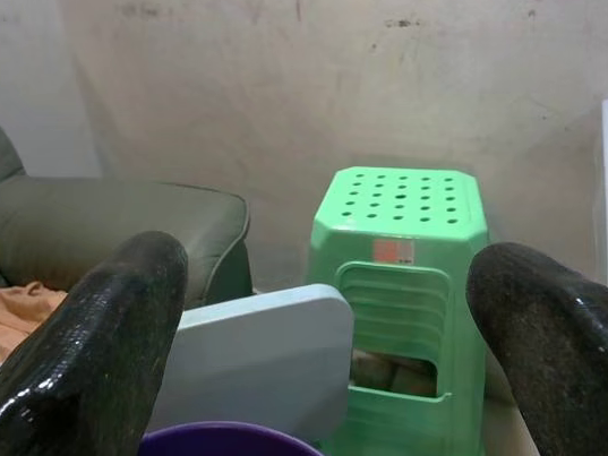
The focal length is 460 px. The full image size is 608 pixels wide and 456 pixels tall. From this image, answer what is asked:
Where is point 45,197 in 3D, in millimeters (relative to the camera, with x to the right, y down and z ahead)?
(-519, -62, 911)

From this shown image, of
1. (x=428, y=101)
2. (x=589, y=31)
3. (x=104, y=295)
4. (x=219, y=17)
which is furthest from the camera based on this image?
(x=219, y=17)

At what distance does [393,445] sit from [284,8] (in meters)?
0.903

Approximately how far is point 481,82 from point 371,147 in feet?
0.844

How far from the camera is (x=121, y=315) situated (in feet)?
0.222

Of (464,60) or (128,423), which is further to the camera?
(464,60)

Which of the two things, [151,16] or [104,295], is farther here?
[151,16]

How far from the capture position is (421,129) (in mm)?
936

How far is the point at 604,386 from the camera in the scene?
6.3cm

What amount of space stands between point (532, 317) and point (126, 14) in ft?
4.453

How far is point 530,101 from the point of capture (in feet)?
2.728

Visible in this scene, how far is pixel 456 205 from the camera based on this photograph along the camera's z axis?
748mm

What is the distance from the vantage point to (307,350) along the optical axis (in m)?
0.497

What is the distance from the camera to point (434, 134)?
0.928 meters

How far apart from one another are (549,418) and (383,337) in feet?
2.367

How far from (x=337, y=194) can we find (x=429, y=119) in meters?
0.275

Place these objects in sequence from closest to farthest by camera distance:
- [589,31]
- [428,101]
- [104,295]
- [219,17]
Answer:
[104,295] → [589,31] → [428,101] → [219,17]

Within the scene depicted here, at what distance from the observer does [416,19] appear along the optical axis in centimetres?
85.6

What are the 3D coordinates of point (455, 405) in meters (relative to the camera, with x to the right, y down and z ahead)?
(0.253, 0.297, 0.773)

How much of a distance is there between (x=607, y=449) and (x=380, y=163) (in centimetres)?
97.2

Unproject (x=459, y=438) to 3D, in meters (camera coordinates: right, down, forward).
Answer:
(0.270, 0.367, 0.806)

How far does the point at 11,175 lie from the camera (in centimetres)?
100.3
